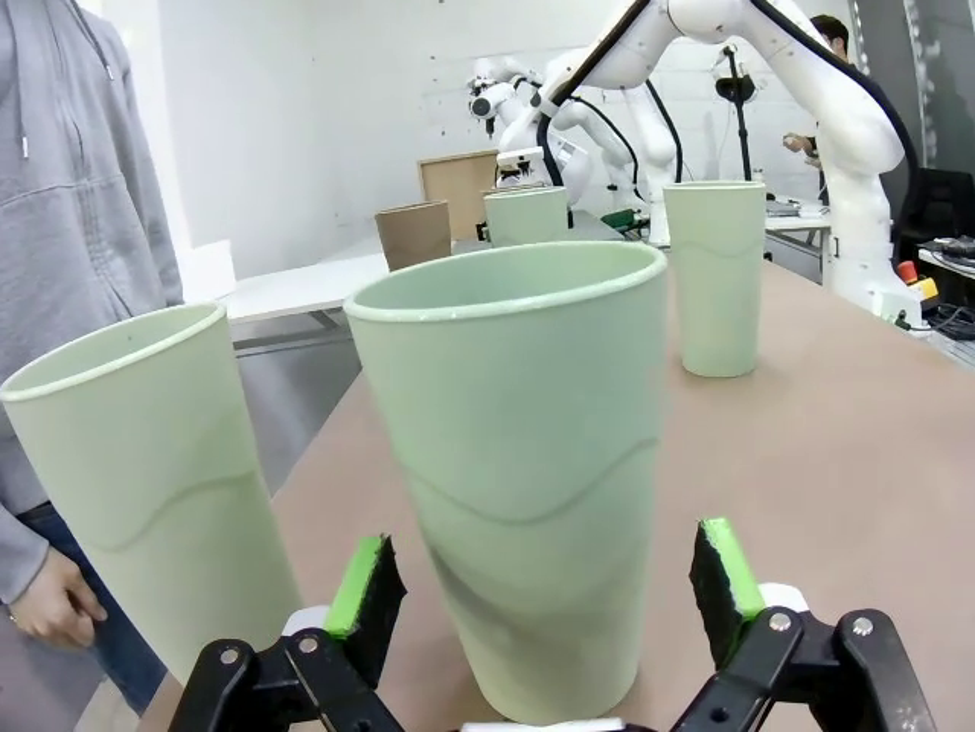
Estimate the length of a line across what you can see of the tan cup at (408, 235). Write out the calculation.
Physical size: about 8.1 cm
Endpoints: (381, 242), (449, 225)
Size in the image = sqrt((449 - 381)^2 + (242 - 225)^2) = 70 px
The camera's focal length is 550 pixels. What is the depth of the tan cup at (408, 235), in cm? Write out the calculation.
Depth = focal length * physical size / size in the image = 550 * 8.1 / 70 = 63.6 cm
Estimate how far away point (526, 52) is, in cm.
305.7
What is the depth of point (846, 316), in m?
0.557
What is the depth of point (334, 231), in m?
3.162
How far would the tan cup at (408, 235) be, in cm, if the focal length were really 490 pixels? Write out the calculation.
Depth = focal length * physical size / size in the image = 490 * 8.1 / 70 = 56.7 cm
